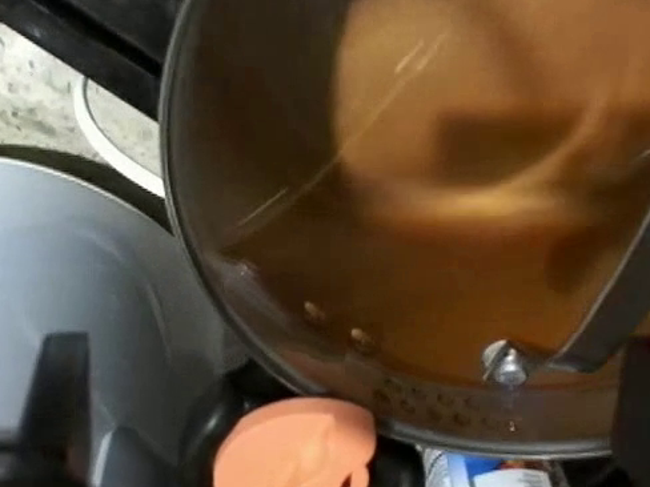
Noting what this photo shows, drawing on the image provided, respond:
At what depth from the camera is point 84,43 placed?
1.279 feet

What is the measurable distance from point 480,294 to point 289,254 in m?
0.07

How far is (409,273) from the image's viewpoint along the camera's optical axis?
0.34m

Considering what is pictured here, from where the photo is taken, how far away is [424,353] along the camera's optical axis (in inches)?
13.16

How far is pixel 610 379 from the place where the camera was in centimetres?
34.0

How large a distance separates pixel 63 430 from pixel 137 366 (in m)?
0.27

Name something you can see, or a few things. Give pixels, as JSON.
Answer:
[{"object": "glass lid", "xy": [534, 113]}]

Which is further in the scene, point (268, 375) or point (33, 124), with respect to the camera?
point (33, 124)

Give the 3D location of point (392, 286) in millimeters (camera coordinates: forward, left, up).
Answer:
(335, -21, -15)

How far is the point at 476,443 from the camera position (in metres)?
0.33

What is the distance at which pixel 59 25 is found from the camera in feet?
1.26

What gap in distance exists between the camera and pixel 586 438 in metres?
0.33

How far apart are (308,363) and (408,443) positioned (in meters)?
0.04

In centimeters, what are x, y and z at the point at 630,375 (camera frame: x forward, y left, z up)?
(16.5, -4.7, -2.1)

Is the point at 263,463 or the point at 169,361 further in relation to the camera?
the point at 169,361

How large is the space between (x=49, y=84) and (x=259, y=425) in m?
0.23

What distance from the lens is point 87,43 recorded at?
390 millimetres
